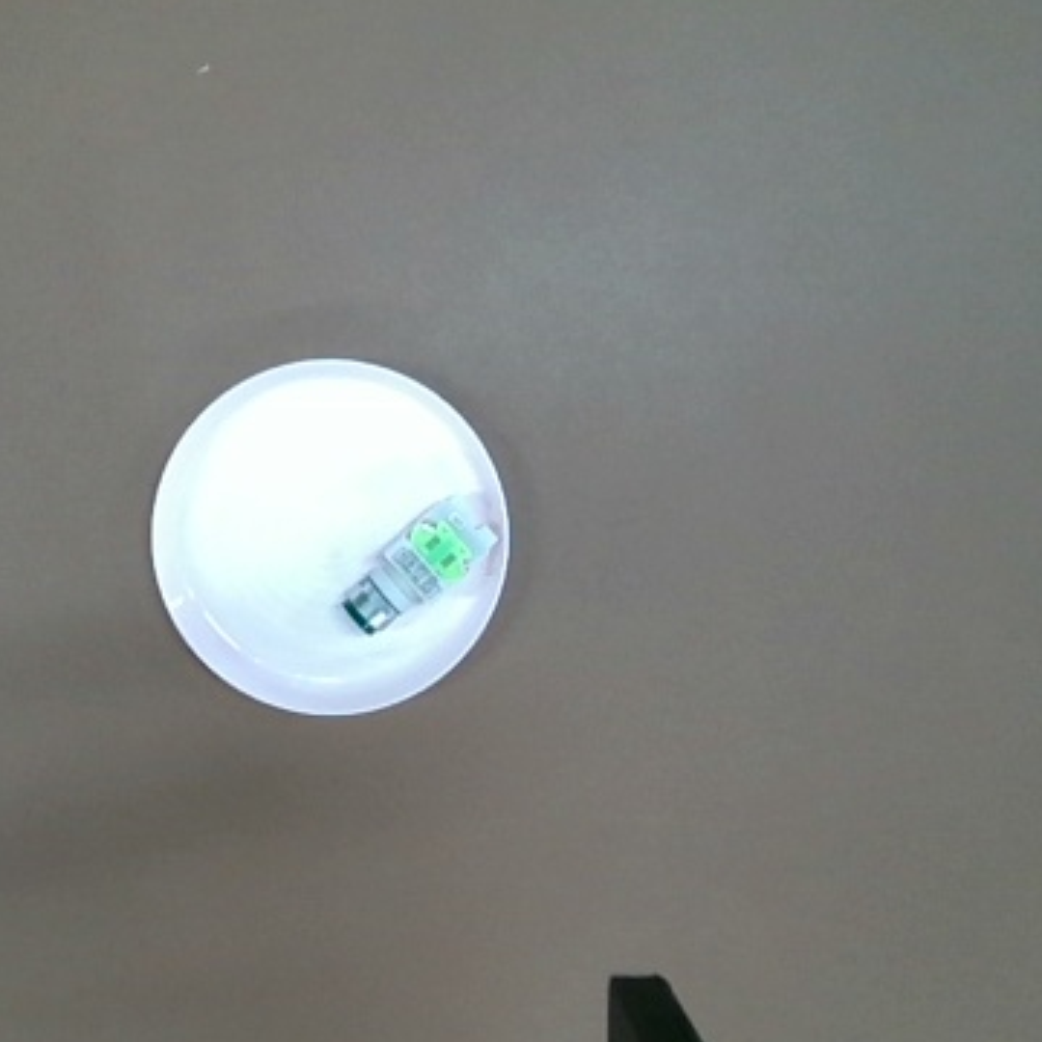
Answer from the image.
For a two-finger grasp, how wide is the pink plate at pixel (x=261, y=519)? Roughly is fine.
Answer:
about 0.19 metres
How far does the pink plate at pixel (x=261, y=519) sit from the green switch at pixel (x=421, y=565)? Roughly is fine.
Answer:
about 0.09 metres
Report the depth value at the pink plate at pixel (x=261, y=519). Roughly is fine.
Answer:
about 0.59 metres
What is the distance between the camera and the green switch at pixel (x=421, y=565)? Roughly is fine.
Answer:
about 0.57 metres
